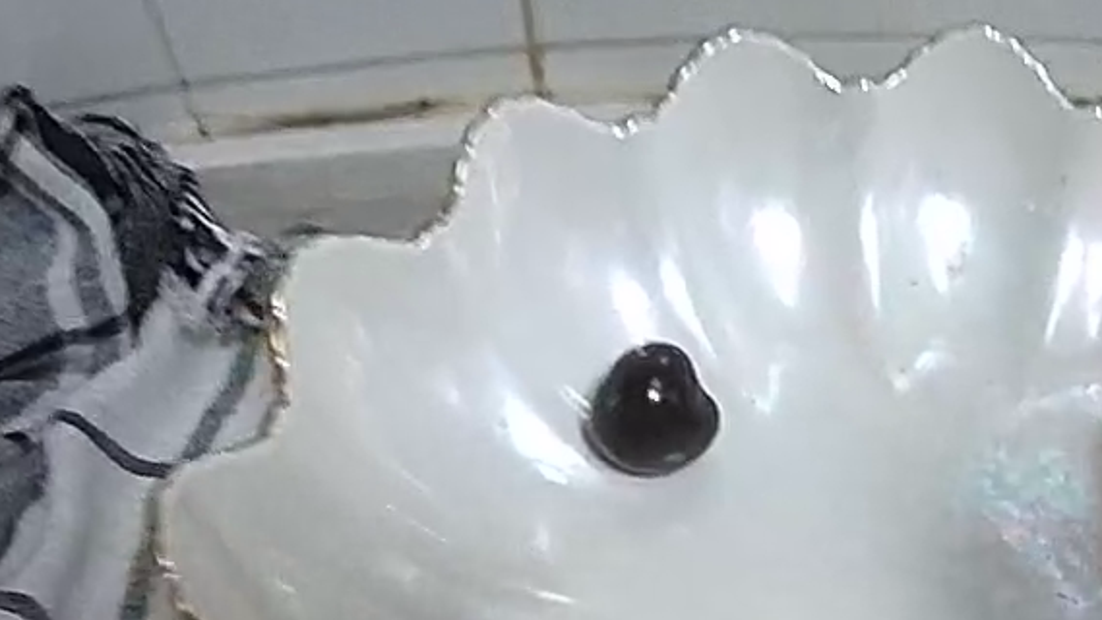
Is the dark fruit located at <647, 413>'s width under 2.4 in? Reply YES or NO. YES
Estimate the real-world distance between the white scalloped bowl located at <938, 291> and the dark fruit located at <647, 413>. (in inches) Around 3.3 in.
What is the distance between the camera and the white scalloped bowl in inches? 11.5 in, roughly.
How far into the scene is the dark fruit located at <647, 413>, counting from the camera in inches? Maybe 10.2 in.
